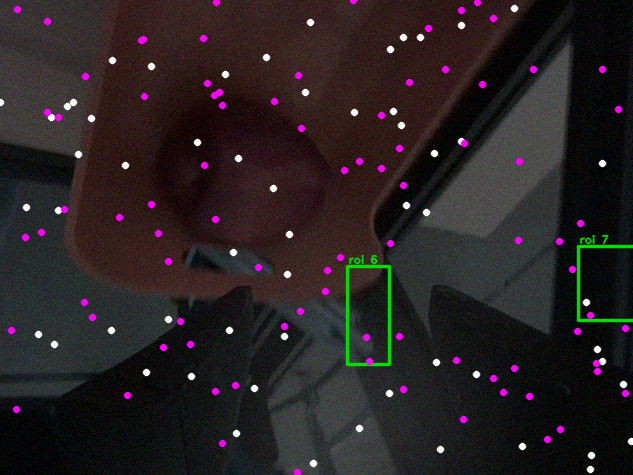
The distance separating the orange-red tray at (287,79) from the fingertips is 15 cm.
